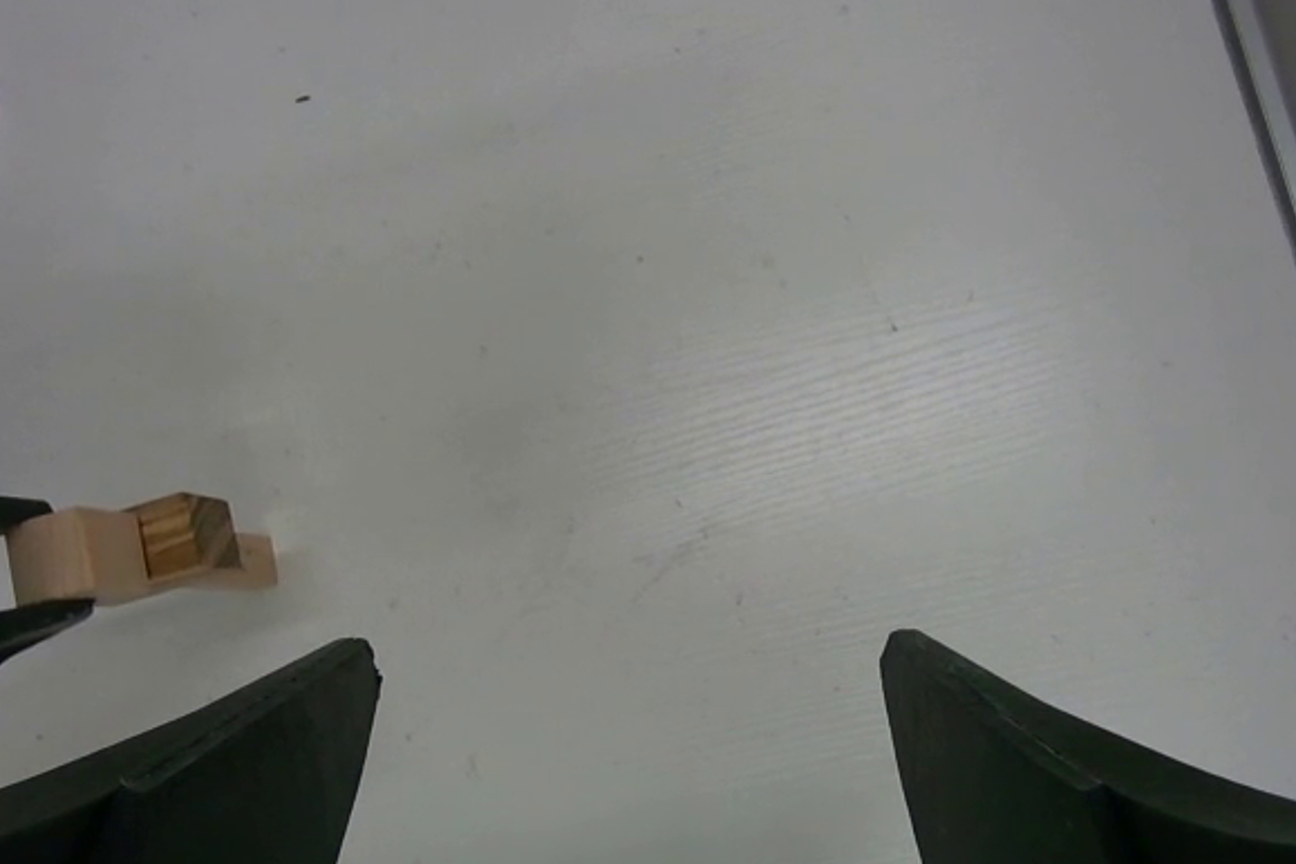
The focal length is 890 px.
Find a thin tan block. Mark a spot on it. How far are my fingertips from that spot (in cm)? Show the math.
Where the fingertips would meet: at (626, 653), depth ~ 14.9 cm
Thin tan block: at (79, 553), depth ~ 29.9 cm
Ahead = object depth - fingertip depth = 29.9 - 14.9 = 15.0 cm
Right of the fingertips ~ -19.2 cm
Down from the fingertips ~ -1.4 cm
Total distance = sqrt(ahead**2 + right**2 + down**2) = sqrt(15.0**2 + (-19.2)**2 + (-1.4)**2) = 24.4 cm
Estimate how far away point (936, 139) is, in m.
0.414
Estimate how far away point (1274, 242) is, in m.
0.395
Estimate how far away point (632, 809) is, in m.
0.407
